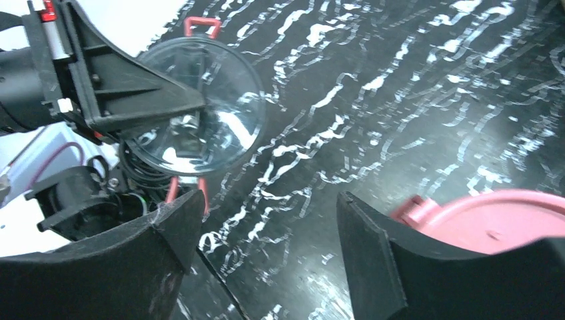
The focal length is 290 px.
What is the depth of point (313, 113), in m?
0.420
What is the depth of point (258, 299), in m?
0.385
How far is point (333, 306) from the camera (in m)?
0.357
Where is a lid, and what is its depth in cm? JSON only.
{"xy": [198, 143], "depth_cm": 25.6}
